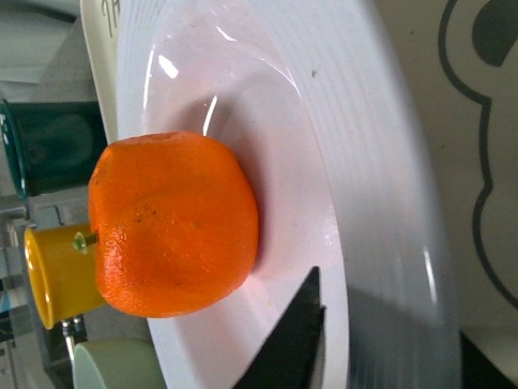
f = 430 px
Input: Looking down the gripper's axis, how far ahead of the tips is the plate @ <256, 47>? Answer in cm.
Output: 7 cm in the pointing direction.
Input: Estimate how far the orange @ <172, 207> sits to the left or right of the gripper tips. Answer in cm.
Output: Just about 5 cm to the left.
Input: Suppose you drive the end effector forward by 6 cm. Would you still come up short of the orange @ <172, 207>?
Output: No
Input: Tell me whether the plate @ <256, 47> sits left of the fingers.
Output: Yes
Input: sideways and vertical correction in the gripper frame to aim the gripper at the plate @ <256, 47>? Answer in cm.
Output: It's 3 cm to the left and 4 cm up in the gripper's frame.
